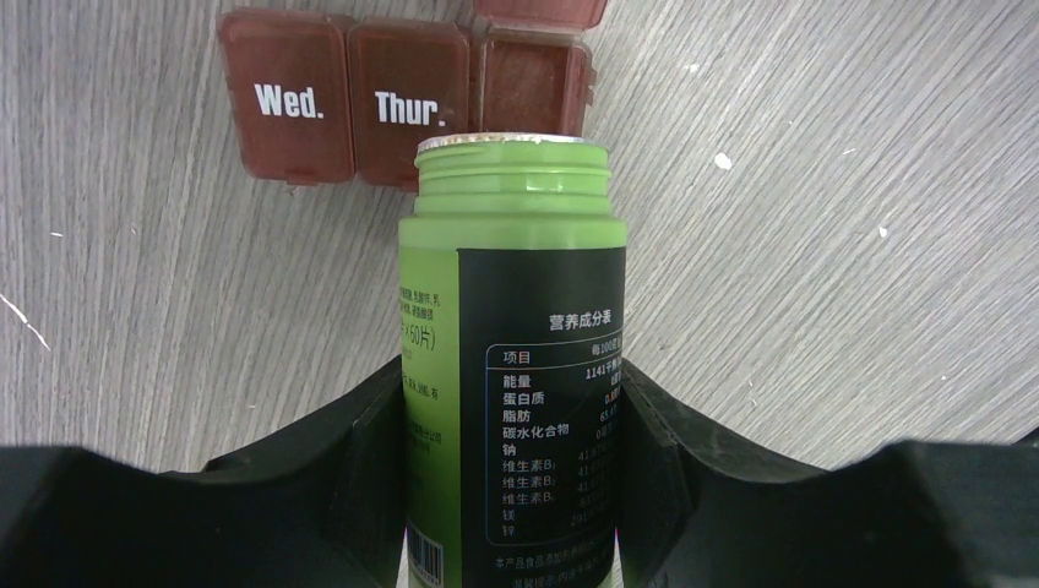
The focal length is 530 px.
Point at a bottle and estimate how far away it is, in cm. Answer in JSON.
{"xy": [513, 238], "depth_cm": 9.2}
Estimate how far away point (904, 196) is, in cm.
16.4
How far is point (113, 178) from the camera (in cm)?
15.8
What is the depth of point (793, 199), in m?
0.16
